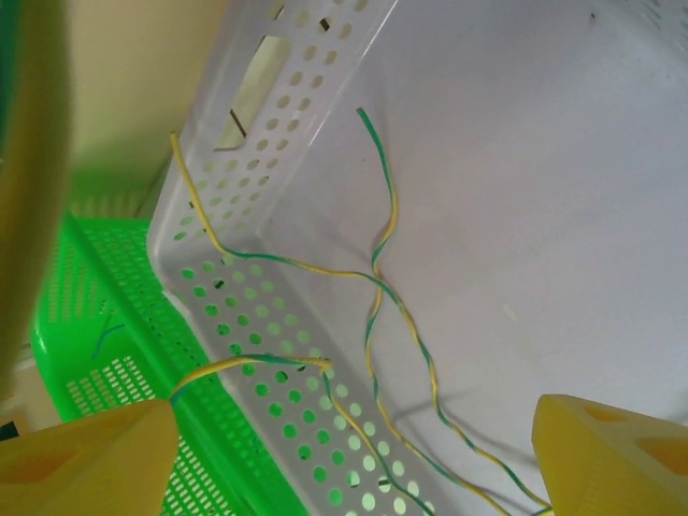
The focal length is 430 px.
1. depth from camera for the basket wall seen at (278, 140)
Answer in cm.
24.7 centimeters
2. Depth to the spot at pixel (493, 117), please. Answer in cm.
19.4 centimeters
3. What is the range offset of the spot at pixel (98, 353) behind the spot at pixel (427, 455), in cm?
21.5 centimeters
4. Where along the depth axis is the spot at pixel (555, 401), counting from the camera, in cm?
8.4 centimeters
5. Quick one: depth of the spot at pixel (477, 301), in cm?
22.3 centimeters
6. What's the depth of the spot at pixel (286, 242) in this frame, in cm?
30.2 centimeters
